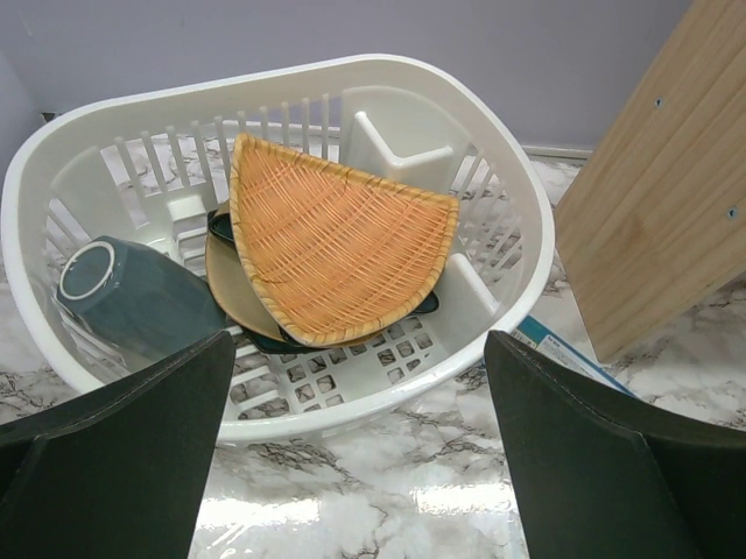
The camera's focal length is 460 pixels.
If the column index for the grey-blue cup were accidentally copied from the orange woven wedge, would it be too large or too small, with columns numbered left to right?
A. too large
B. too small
A
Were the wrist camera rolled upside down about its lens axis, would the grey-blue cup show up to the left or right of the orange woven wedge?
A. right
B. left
A
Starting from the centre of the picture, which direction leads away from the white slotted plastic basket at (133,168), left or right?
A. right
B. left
A
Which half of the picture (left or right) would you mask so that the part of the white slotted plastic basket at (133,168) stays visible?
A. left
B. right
B
